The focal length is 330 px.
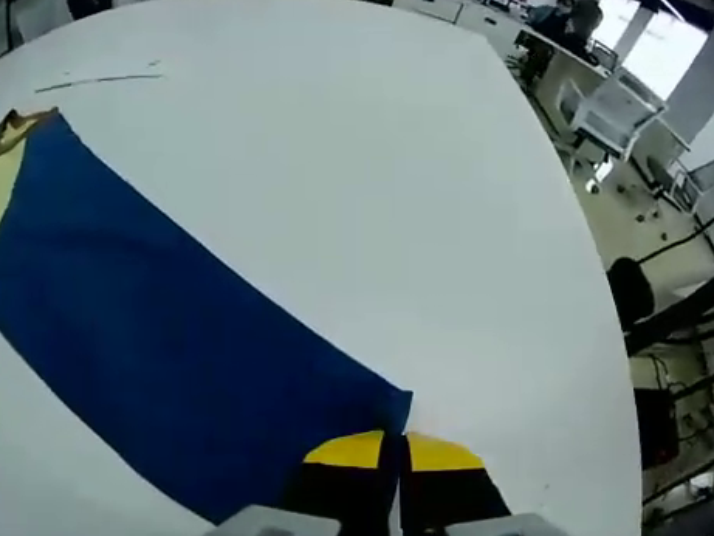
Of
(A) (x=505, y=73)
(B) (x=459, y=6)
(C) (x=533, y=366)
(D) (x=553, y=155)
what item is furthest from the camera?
(B) (x=459, y=6)

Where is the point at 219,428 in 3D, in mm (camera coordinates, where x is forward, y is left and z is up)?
(104, 53, -59)

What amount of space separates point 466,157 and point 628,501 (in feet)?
0.91

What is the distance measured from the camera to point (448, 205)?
0.20 m

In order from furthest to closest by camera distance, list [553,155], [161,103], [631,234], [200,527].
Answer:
[631,234] → [553,155] → [161,103] → [200,527]

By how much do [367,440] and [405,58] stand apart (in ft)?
1.43

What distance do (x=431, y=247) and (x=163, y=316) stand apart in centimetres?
14.2

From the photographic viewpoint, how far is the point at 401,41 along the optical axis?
1.382 ft

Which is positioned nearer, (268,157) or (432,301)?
(432,301)

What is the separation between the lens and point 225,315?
132 millimetres

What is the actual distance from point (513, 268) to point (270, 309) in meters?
0.14

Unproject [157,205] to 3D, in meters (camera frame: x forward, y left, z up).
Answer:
(0.163, 0.118, 0.037)

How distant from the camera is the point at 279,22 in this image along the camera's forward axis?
0.40 meters

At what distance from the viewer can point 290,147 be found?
0.21m

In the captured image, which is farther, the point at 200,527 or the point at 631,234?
the point at 631,234

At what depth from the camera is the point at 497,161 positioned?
252 millimetres

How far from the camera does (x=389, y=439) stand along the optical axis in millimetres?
101

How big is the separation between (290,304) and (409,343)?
5.7 centimetres

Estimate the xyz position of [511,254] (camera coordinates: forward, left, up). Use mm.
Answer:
(189, -97, 9)

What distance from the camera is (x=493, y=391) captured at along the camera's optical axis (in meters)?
0.14

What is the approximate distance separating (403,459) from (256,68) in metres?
0.35

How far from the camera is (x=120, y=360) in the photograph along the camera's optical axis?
0.11m

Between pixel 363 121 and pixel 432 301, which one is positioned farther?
pixel 363 121
